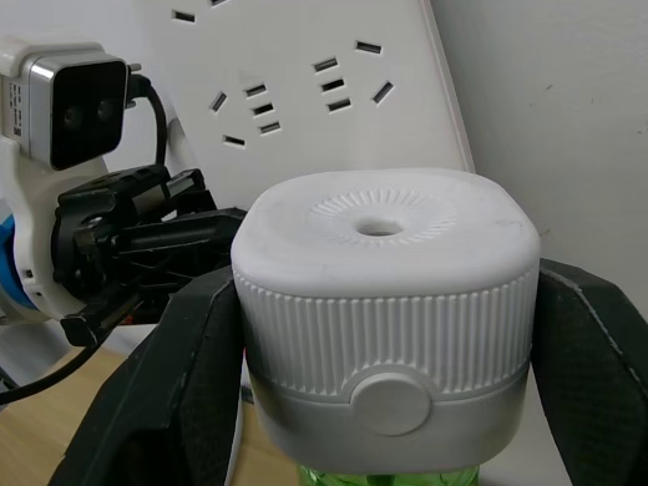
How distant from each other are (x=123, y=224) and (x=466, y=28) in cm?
15.3

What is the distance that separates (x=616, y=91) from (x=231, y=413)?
6.04 inches

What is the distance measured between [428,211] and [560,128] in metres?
0.101

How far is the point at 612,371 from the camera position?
0.065 meters

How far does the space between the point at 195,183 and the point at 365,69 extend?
130 mm

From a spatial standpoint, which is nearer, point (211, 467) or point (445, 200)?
point (211, 467)

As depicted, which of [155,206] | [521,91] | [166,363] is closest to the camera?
[166,363]

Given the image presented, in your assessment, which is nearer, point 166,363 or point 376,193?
point 166,363

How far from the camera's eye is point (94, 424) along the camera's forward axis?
6.2 centimetres

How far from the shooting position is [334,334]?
78 millimetres

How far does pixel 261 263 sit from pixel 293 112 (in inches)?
3.11

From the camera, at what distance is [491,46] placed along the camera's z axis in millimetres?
165

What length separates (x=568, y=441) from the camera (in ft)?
0.260

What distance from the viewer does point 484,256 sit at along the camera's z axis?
0.252 feet

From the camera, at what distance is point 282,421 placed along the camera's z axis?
3.54 inches

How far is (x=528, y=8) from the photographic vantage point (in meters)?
0.152

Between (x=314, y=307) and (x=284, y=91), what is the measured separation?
8.8 cm

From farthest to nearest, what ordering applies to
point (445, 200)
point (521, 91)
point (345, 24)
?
point (521, 91), point (345, 24), point (445, 200)

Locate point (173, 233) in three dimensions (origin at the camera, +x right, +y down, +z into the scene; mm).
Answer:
(-57, -3, 186)

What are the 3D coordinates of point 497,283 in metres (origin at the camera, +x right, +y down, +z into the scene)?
(0.027, 0.006, 0.076)

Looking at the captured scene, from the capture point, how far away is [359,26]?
0.428 ft

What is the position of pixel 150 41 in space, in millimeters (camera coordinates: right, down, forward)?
(-54, -62, 148)

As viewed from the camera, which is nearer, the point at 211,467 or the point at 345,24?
the point at 211,467
